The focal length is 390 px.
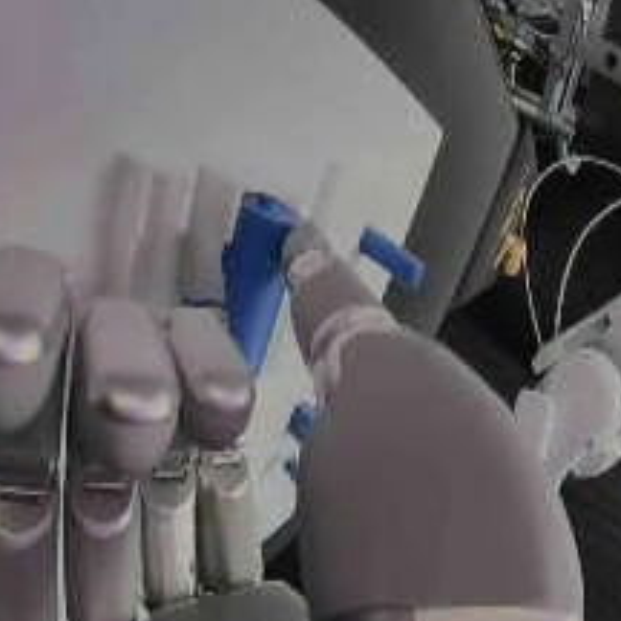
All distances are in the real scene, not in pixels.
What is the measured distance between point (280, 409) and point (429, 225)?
232 mm

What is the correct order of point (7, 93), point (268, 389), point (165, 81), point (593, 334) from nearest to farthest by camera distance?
point (7, 93)
point (165, 81)
point (268, 389)
point (593, 334)

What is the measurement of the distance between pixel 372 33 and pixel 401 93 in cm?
5.3

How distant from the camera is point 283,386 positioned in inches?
10.37

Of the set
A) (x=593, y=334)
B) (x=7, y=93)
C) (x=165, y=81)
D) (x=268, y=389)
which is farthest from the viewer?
(x=593, y=334)

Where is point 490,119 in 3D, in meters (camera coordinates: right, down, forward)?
(0.220, -0.188, 0.430)

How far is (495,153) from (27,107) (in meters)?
0.58

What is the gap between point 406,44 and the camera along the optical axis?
0.22 m

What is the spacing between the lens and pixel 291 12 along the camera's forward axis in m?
0.14

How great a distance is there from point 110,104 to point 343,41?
0.12m

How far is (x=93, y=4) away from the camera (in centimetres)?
8.4

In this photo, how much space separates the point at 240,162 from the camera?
152 mm

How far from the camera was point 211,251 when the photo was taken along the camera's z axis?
157 millimetres

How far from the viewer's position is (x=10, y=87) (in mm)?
75

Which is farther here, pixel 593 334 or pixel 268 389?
pixel 593 334

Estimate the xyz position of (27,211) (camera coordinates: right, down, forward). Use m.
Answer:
(-0.080, -0.025, 0.091)

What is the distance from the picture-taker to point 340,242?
241 millimetres

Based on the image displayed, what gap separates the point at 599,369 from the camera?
11.71 inches

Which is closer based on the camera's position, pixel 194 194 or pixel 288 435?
pixel 194 194

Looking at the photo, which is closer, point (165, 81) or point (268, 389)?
point (165, 81)

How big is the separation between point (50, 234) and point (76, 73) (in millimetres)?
39

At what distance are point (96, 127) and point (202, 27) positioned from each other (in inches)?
1.78

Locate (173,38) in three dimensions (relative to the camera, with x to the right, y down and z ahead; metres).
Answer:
(-0.041, -0.071, 0.108)
